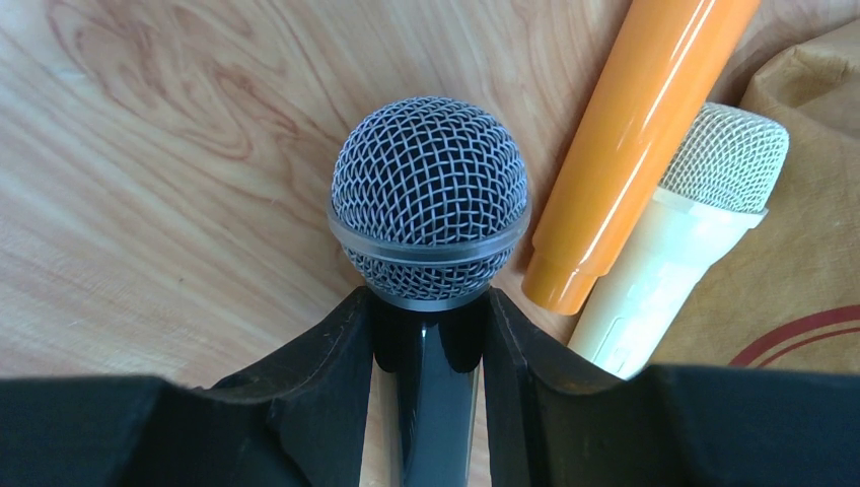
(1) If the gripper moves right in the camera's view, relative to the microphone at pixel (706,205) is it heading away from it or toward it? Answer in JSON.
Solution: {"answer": "toward it"}
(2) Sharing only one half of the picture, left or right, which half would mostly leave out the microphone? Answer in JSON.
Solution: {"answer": "left"}
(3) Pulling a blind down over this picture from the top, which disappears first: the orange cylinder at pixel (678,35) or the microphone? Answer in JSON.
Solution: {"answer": "the orange cylinder"}
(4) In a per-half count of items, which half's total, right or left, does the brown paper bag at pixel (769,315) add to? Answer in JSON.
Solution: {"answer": "right"}
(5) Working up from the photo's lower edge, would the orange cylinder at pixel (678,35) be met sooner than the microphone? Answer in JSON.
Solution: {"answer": "no"}
